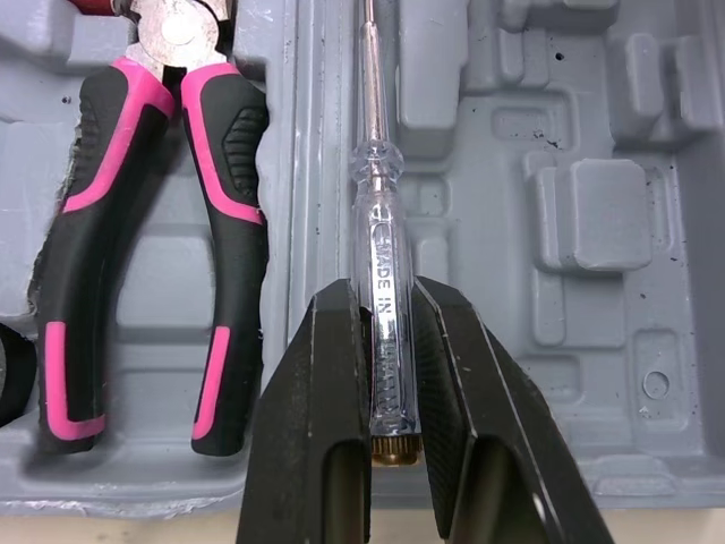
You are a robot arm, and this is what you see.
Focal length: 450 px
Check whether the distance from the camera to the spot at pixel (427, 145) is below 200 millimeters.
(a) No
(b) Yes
b
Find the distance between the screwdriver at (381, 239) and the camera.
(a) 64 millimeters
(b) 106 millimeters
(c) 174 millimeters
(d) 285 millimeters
b
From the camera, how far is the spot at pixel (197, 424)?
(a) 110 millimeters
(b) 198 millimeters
a
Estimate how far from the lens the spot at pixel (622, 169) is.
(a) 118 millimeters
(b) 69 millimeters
a
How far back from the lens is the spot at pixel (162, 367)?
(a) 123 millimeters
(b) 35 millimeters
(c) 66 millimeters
a
